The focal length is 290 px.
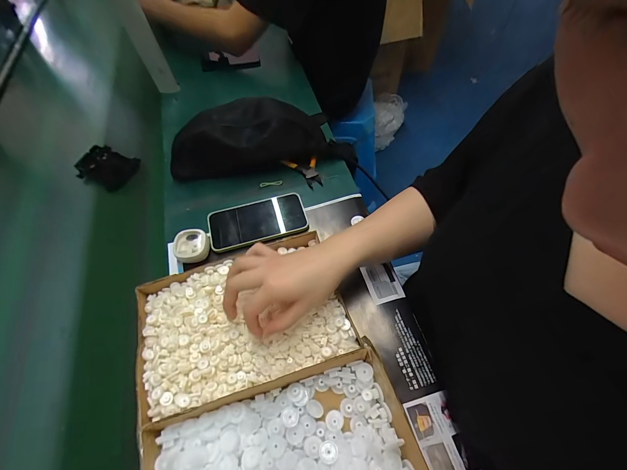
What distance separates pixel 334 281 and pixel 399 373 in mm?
153

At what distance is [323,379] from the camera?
356mm

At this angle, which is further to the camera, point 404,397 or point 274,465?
point 404,397

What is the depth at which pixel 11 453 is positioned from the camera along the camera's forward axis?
20.89 inches

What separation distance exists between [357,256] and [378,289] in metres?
0.107

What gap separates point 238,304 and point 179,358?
10.0 centimetres

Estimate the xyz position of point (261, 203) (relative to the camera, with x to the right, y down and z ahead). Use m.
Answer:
(-0.089, -0.055, 0.500)

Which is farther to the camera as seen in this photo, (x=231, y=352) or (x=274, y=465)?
(x=231, y=352)

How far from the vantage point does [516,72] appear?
166.4 centimetres

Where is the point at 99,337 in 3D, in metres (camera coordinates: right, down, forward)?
(-0.453, 0.217, 0.615)

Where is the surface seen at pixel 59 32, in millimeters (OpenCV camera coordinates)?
(-894, -715, 1025)

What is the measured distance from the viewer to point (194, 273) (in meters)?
0.396

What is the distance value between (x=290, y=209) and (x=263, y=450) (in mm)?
331

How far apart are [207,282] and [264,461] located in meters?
0.215

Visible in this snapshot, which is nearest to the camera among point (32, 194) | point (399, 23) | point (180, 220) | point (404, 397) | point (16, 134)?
point (404, 397)

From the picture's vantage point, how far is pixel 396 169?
1.591 metres

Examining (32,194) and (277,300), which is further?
(32,194)

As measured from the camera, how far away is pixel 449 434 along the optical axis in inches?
13.10

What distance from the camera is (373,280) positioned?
1.406ft

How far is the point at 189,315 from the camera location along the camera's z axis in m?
0.370

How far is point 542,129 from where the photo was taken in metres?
0.249

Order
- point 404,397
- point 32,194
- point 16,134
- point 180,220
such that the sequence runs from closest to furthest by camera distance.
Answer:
point 404,397 → point 180,220 → point 32,194 → point 16,134

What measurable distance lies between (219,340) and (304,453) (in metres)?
0.160
